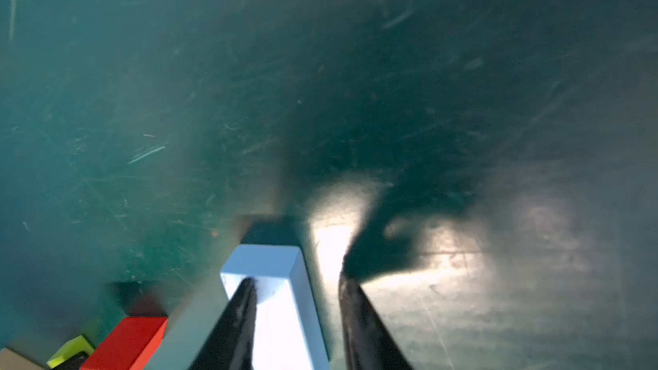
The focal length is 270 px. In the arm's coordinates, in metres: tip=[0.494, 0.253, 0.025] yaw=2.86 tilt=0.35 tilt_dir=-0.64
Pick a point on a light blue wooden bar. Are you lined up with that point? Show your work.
Light blue wooden bar: at (285, 328)
Where the gripper would land: (306, 305)
Offset right in the picture ≈ -0.006 m
Offset up in the picture ≈ -0.010 m
Picture right, in the arm's axes = (cos(yaw), sin(yaw)) = (cos(2.86), sin(2.86)) = (-0.961, 0.278)
Picture up, in the arm's axes = (-sin(yaw), cos(yaw)) = (-0.278, -0.961)
Move = offset right × picture right + offset up × picture up = -0.006 × (-0.961, 0.278) + (-0.010) × (-0.278, -0.961) = (0.009, 0.008) m
New position = tip + move = (0.494, 0.253) + (0.009, 0.008) = (0.503, 0.261) m
Length of the move = √(0.009² + 0.008²) = 0.012 m
Lined up (within 0.02 m)? 0.012 < 0.02, so yes
